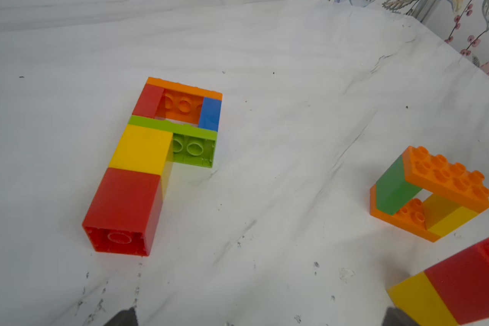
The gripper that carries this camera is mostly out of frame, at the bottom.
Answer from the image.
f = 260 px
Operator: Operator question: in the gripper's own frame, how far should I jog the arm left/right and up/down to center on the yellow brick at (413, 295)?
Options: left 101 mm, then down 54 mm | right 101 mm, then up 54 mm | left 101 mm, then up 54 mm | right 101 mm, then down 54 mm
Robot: right 101 mm, then down 54 mm
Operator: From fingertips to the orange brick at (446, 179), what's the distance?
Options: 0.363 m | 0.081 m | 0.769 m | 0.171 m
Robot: 0.171 m
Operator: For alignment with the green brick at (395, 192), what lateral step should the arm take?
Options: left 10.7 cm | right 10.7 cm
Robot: right 10.7 cm
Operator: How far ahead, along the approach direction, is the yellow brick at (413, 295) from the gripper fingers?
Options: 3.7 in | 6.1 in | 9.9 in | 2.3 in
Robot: 2.3 in
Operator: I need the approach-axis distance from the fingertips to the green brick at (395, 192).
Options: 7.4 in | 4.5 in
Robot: 4.5 in
